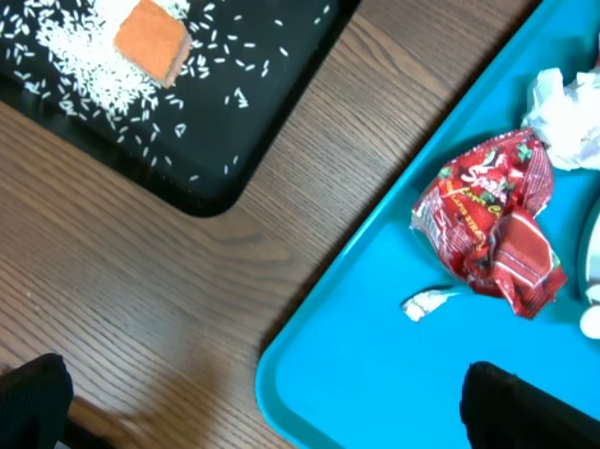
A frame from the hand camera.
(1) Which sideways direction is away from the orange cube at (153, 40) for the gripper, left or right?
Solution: right
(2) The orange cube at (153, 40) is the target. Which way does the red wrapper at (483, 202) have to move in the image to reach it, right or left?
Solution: left
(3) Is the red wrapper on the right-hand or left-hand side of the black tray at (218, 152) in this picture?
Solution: right
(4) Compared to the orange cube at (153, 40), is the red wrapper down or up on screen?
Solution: down
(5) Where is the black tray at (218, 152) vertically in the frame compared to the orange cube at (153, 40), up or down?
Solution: down
